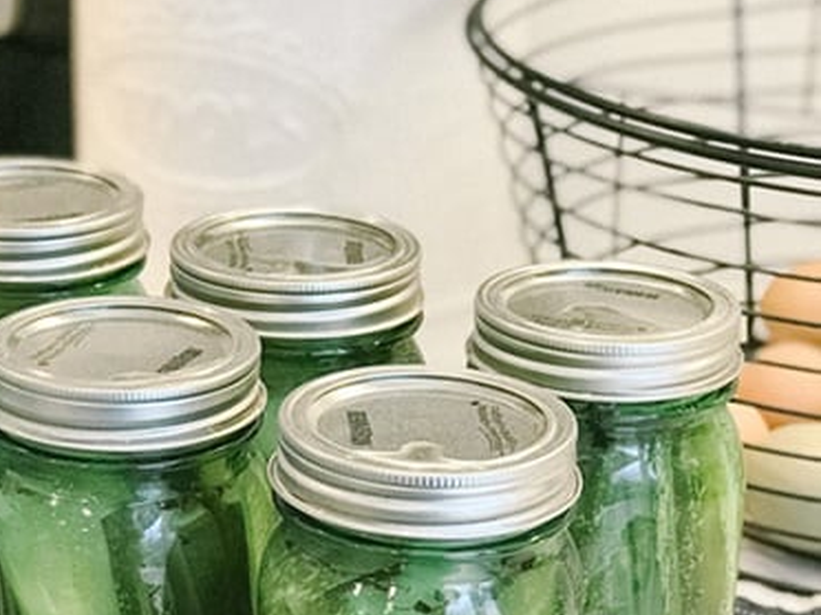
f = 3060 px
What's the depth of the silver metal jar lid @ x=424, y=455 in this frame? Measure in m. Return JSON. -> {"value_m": 0.744}
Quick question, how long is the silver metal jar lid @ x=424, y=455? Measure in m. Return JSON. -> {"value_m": 0.073}
